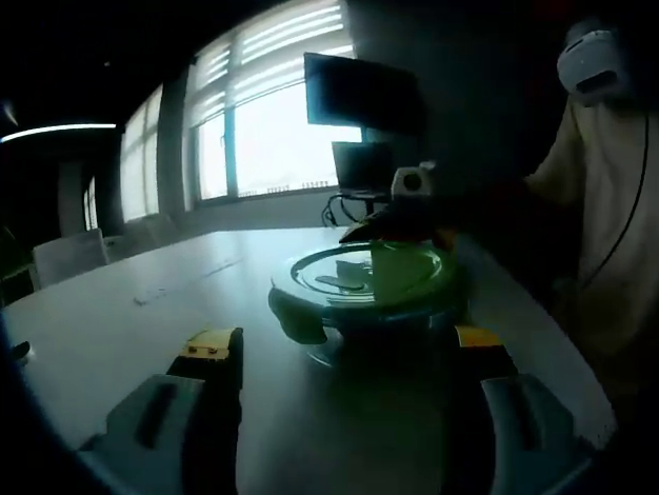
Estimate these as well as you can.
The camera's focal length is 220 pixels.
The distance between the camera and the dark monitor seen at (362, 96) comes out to 821 mm.
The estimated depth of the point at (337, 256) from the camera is 232 mm.
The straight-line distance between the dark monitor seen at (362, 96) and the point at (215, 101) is 1554 mm.
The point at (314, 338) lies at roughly 133 mm from the camera.
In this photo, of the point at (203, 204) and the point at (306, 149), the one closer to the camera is the point at (306, 149).
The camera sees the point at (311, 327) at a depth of 128 mm.
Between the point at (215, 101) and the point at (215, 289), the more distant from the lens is the point at (215, 101).
